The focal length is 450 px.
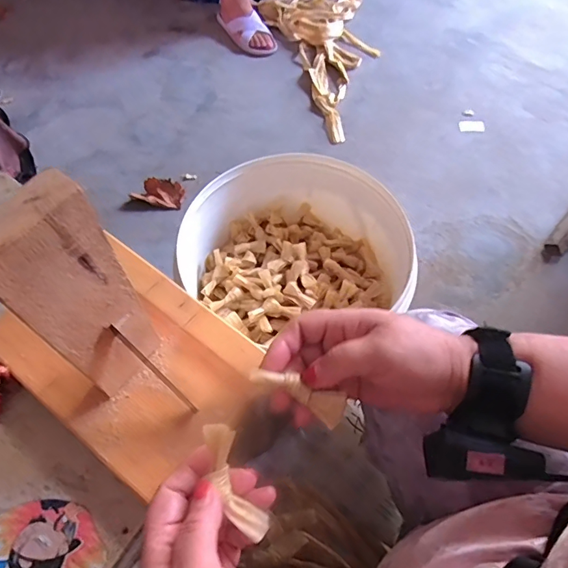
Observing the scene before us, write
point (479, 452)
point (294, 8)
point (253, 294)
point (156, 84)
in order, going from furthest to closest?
1. point (294, 8)
2. point (156, 84)
3. point (253, 294)
4. point (479, 452)

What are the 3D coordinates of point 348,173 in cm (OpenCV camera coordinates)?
(8.6, -14.9, 62.0)

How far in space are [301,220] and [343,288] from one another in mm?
163

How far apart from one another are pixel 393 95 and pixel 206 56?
0.50 meters

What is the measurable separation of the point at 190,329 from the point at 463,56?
119.0cm

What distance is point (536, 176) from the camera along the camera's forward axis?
1043 mm

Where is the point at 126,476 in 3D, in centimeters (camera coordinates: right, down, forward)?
(-11.2, 13.7, 31.7)

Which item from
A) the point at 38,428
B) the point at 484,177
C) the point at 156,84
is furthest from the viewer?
the point at 156,84

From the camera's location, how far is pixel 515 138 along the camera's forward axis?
42.90 inches

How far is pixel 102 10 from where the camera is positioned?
1.30m

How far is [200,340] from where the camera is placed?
371mm

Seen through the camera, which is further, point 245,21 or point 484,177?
point 245,21

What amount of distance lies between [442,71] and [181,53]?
68.9 cm

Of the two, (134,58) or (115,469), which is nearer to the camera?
(115,469)

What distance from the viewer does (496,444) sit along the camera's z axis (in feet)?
0.98

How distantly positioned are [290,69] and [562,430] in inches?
44.10

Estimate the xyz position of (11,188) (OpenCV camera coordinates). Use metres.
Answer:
(-0.282, -0.098, 0.462)

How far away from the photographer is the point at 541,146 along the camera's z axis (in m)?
1.09

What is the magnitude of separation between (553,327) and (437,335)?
2.337ft

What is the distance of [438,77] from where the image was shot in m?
1.20

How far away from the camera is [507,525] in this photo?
0.31 m

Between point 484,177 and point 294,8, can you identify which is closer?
point 484,177

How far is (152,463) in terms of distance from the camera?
32.1 centimetres
